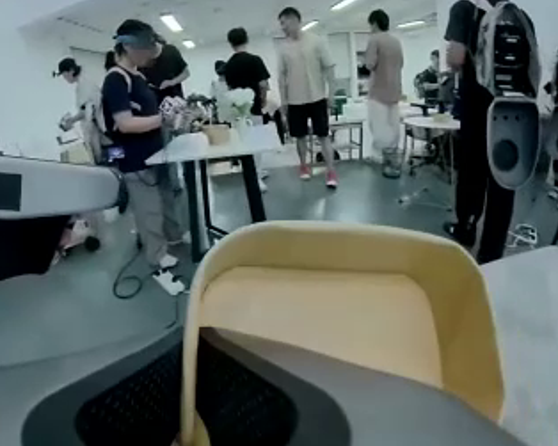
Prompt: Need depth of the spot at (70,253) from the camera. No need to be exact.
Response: Approximately 1.7 m

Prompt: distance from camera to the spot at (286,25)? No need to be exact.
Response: Approximately 2.1 m

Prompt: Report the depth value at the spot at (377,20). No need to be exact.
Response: Approximately 2.3 m

